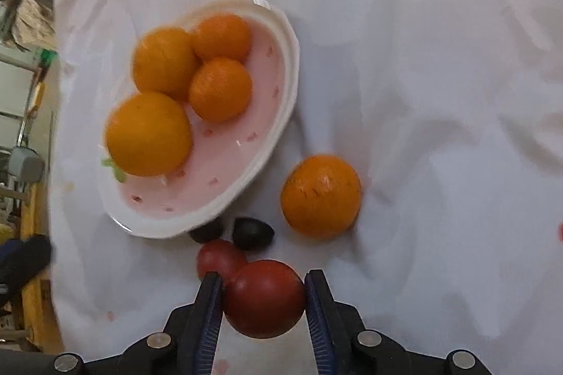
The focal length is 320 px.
Sliding the cloth at (495, 63) straight sideways out of the frame, which way is the shorter trip, right or left?
Answer:
right
If the camera were level and pointing due north, would the cloth at (495, 63) be toward the west or east?
Answer:
east
